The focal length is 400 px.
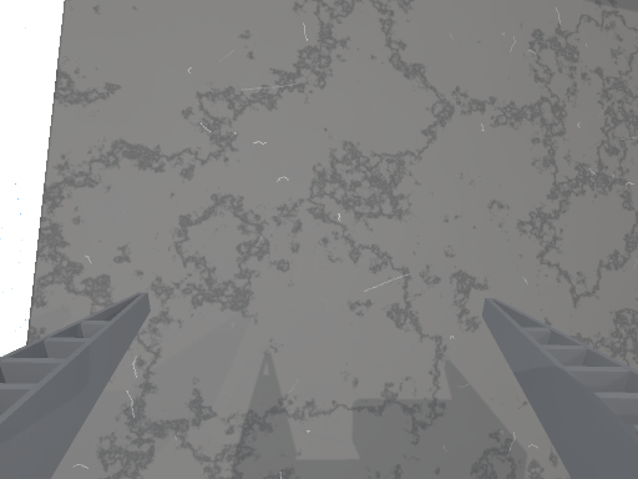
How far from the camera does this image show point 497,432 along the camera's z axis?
27.7 centimetres

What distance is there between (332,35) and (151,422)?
0.27 meters

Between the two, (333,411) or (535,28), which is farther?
(535,28)

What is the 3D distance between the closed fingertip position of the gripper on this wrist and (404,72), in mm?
219

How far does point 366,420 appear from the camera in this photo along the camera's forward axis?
25.9 cm

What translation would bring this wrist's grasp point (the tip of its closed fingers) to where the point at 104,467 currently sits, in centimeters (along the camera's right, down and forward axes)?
(-12.0, 10.7, 10.1)

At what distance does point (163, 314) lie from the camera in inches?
9.43

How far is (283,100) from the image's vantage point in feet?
0.87

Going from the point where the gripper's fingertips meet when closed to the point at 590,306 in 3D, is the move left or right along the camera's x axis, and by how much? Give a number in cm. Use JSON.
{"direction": "right", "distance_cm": 20.2}

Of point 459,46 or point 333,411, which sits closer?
point 333,411

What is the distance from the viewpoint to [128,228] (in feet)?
0.79

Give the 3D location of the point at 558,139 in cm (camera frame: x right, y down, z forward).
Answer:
(18.2, -7.6, 30.7)

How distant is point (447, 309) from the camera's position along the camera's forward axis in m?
0.28

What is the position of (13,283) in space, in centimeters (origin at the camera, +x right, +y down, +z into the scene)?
(-69.2, 10.0, 91.5)

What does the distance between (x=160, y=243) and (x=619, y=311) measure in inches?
13.10

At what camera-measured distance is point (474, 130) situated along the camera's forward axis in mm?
292

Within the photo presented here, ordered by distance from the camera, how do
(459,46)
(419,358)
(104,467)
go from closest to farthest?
(104,467), (419,358), (459,46)

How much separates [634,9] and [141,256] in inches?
16.76

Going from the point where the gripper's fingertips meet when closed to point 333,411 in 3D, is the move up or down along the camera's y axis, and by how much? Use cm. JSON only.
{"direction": "down", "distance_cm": 8.8}

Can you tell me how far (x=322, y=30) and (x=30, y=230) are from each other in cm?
94.3

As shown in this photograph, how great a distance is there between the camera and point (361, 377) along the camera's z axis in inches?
10.27

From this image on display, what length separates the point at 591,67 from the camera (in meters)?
0.32

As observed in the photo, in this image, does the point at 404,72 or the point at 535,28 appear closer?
the point at 404,72

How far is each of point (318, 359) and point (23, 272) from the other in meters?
0.95

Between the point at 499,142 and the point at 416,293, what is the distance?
12.8 cm

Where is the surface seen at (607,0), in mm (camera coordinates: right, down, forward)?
(233, -193, 327)

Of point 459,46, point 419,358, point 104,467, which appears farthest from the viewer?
point 459,46
